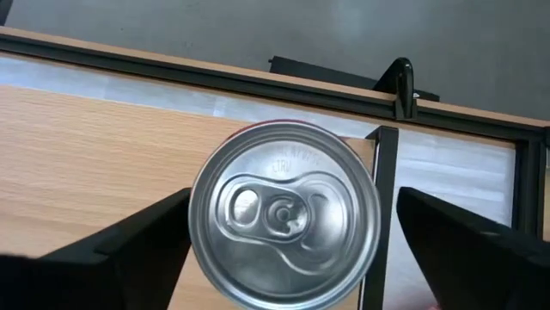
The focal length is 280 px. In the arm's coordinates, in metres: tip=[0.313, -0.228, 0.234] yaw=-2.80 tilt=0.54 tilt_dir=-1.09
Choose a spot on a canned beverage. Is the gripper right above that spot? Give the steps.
Canned beverage: pixel (285, 205)
Going straight down, the gripper lands at: (300, 202)
Gap right in the image ≈ -0.004 m
Gap up in the image ≈ -0.001 m
Image right, in the arm's axes = (cos(yaw), sin(yaw)) = (cos(-2.80), sin(-2.80)) = (-0.942, -0.335)
Image up, in the arm's axes = (-sin(yaw), cos(yaw)) = (0.335, -0.942)
Move = gap right * image right + gap up * image up = -0.004 * (-0.942, -0.335) + (-0.001) * (0.335, -0.942) = (0.003, 0.002) m
New position = tip + move = (0.313, -0.228) + (0.003, 0.002) = (0.316, -0.226) m
Length of the move = sqrt(0.003^2 + 0.002^2) = 0.004 m
Lined up (within 0.02 m)? 0.004 < 0.02, so yes
